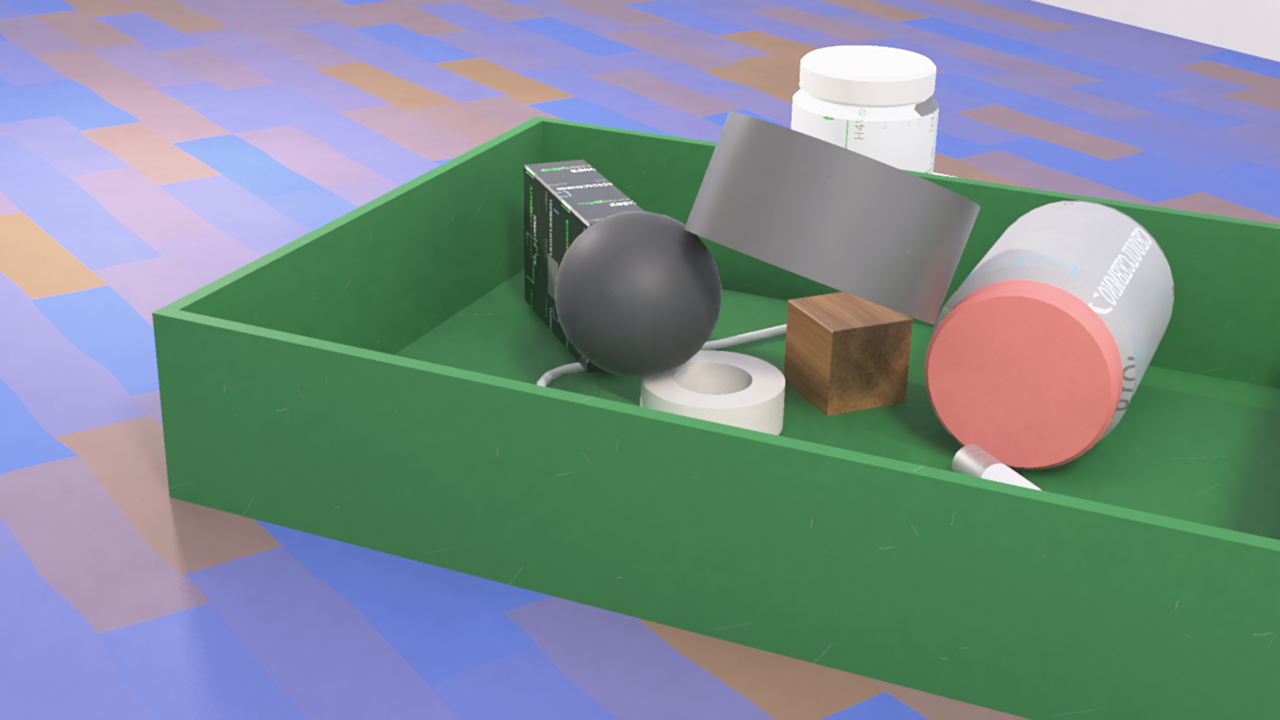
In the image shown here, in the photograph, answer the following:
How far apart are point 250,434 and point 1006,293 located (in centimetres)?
28.5

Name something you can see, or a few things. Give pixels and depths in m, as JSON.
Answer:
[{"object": "ball", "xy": [638, 294], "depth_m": 0.682}]

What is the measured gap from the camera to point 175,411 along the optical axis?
0.66 metres

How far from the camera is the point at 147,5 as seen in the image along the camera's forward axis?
1456 millimetres

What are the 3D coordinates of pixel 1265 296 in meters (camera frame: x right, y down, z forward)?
(0.270, -0.027, 0.769)

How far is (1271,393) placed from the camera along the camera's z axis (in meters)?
0.78

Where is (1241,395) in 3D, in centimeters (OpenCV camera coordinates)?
(26.1, 1.5, 77.4)

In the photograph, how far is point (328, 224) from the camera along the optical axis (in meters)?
0.74

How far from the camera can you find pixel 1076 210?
74.7cm

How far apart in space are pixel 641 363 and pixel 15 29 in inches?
34.04

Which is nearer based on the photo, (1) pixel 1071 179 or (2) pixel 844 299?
(2) pixel 844 299

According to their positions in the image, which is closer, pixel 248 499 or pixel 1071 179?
pixel 248 499

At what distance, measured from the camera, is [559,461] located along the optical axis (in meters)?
0.59

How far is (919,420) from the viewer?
0.74 metres

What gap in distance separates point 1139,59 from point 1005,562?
90.8 centimetres

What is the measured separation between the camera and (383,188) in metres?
1.03

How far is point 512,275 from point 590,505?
0.31 metres

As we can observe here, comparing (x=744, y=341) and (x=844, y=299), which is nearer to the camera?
(x=844, y=299)
